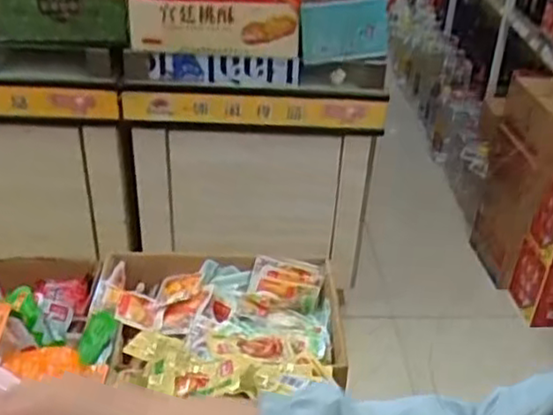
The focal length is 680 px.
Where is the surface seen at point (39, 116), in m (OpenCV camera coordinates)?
(-0.597, -0.225, 1.773)

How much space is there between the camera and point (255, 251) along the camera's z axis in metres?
2.14

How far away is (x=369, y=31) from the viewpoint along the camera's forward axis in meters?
1.78

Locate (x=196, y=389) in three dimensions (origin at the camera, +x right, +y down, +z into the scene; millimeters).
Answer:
(-89, 203, 748)

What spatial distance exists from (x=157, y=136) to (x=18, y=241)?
1.895ft

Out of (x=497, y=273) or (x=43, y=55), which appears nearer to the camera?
(x=43, y=55)

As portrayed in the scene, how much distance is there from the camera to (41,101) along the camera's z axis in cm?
174.5

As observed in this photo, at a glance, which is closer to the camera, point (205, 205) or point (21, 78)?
point (21, 78)

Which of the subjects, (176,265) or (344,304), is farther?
(344,304)

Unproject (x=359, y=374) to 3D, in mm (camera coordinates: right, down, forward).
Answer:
(278, 561, 2223)

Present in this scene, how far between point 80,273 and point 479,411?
800 millimetres

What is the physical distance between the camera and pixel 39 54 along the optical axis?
171.5 cm

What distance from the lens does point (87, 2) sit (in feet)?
5.41

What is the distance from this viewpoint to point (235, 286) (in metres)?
1.05

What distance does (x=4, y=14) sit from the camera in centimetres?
168.3

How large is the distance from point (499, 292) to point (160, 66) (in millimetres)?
1373

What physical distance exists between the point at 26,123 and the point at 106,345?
117.6 cm

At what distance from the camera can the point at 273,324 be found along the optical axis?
977mm

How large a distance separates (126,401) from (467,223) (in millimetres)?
2514

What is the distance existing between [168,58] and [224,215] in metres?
0.52

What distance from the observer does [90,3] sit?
1651 millimetres

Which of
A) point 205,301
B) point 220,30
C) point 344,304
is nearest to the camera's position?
point 205,301

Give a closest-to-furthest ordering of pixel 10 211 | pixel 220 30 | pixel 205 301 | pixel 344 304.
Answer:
1. pixel 205 301
2. pixel 220 30
3. pixel 10 211
4. pixel 344 304
